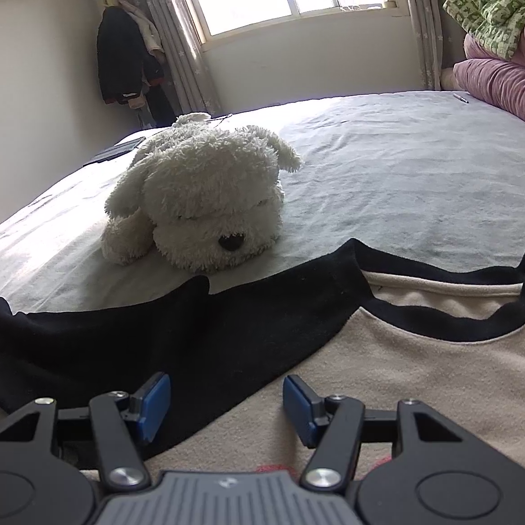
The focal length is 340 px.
Camera depth of the white plush dog relative to the beige fleece shirt at pixel (425, 374): farther.
The way the white plush dog must go, vertically in the frame, to land at the beige fleece shirt at pixel (425, 374) is down.
Taking the white plush dog as reference, the beige fleece shirt at pixel (425, 374) appears on the right side in the photo.
